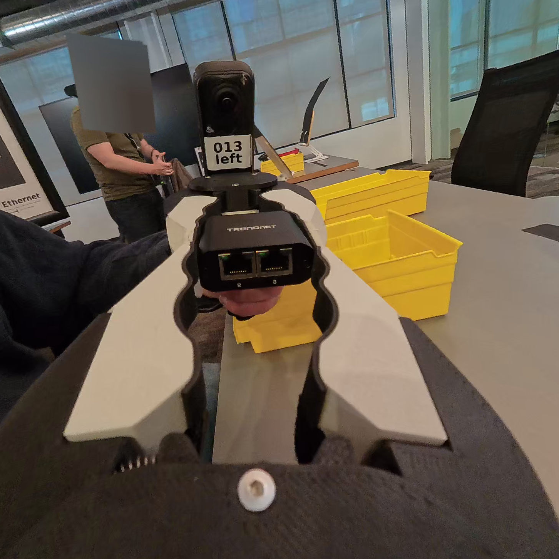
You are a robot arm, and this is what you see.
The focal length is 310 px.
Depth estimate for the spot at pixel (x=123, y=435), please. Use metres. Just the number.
0.059
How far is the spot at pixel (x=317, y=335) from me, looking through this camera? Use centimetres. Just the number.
42.9
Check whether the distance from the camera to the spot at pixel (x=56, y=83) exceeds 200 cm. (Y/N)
Y
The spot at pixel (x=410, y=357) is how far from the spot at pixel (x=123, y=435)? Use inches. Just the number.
2.7
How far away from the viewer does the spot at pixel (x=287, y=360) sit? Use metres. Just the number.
0.416
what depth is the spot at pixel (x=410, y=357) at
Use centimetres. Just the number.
8.2
